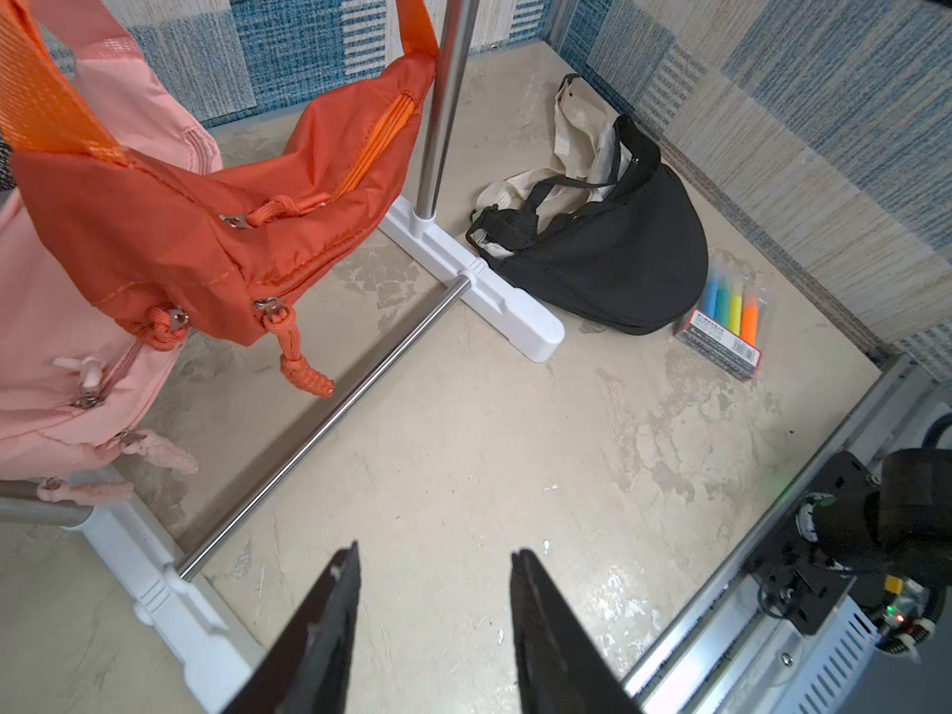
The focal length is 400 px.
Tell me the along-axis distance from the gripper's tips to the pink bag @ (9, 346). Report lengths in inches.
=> Roughly 6.1 in ahead of the tips.
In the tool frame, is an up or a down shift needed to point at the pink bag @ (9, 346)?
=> It's down.
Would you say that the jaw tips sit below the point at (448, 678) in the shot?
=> No.
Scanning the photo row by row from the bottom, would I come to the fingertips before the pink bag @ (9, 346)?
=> Yes.
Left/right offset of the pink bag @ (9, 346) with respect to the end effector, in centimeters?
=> Should be 26.2 cm to the left.
